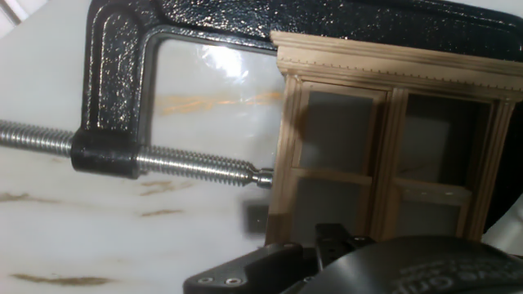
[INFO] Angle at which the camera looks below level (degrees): 80 deg
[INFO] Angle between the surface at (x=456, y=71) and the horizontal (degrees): 16 deg
